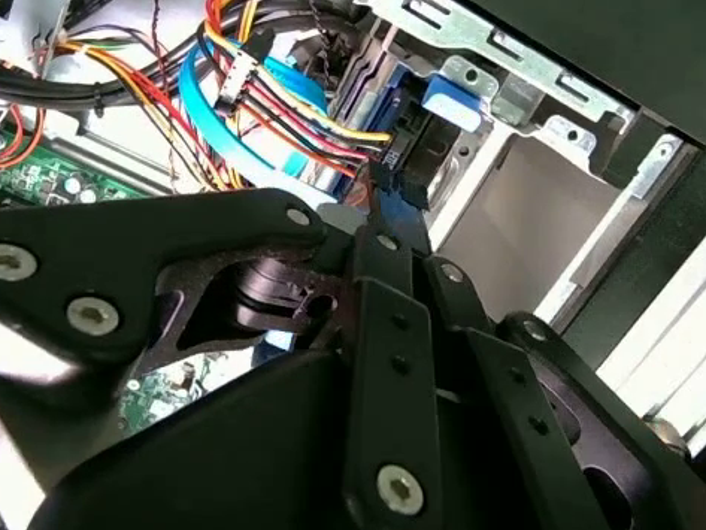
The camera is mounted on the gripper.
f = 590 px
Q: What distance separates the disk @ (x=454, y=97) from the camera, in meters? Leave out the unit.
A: 0.166
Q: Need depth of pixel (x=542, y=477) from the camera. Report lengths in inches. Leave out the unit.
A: 3.0
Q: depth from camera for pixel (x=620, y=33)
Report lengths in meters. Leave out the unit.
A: 0.149
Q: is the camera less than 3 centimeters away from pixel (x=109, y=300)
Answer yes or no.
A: no
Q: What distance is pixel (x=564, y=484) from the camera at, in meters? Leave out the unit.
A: 0.078
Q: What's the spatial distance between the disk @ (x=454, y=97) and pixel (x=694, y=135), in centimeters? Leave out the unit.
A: 6.7
